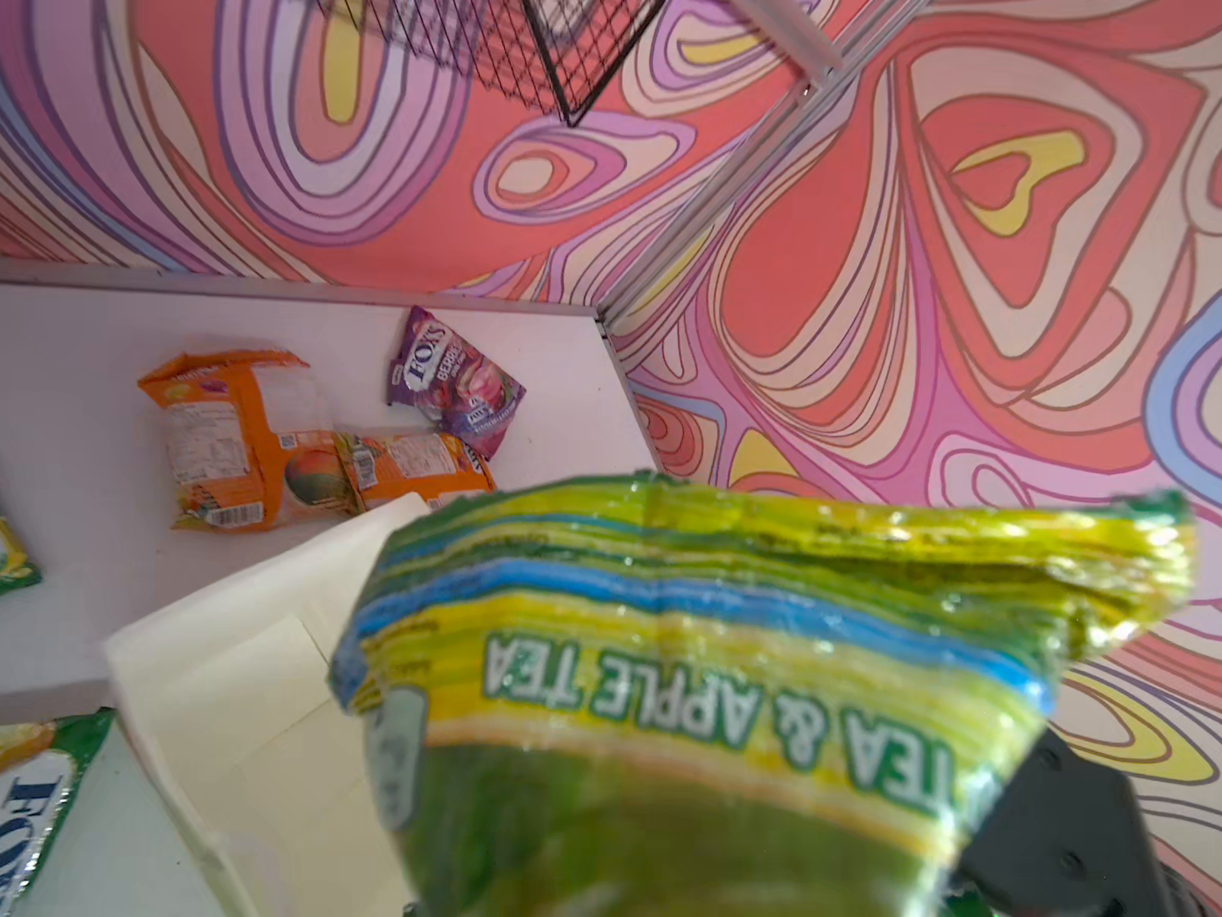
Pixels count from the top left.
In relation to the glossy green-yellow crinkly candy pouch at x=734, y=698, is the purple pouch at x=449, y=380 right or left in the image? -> Left.
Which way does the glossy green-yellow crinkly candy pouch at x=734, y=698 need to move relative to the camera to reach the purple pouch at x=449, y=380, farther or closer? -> Farther.
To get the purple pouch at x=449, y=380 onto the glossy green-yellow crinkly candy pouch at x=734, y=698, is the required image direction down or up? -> Down.
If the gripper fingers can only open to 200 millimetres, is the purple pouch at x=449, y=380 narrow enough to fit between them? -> Yes.
